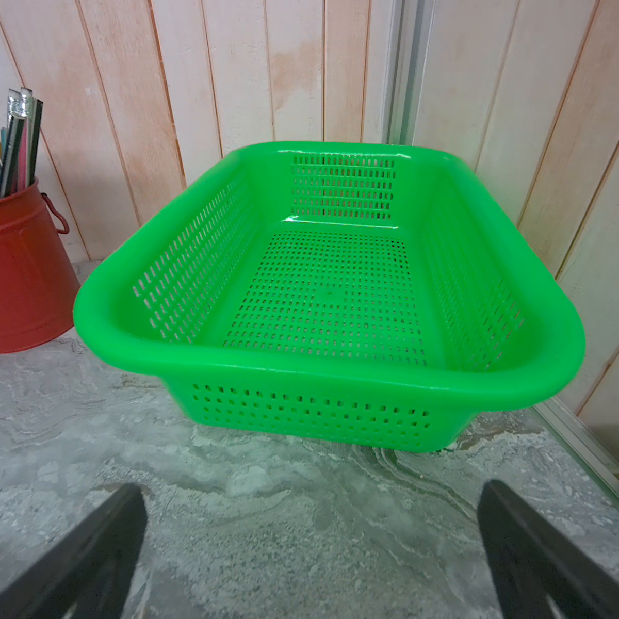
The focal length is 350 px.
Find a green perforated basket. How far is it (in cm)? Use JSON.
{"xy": [335, 297], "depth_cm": 34.8}
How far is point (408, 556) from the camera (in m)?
0.180
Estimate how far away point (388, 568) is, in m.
0.176
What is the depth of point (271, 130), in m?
0.444
